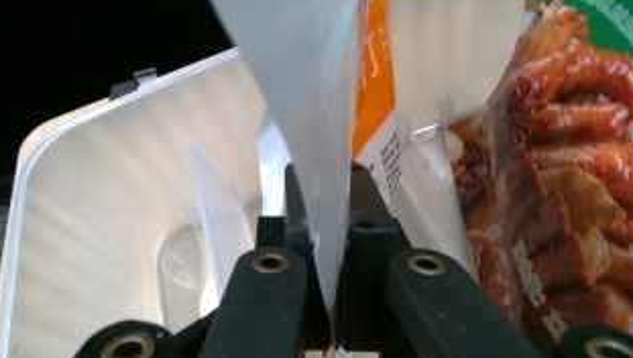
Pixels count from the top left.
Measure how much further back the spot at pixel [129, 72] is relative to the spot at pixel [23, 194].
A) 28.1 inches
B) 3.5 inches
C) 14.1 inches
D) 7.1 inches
A) 28.1 inches
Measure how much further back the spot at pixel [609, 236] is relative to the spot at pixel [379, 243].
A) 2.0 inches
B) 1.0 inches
A) 2.0 inches
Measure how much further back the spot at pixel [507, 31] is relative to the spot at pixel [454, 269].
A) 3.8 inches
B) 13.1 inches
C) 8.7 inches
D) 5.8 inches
D) 5.8 inches
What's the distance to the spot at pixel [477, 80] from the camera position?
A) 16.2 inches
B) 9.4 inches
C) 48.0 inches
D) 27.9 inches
B) 9.4 inches
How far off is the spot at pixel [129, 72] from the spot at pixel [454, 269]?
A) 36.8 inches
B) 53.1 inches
A) 36.8 inches
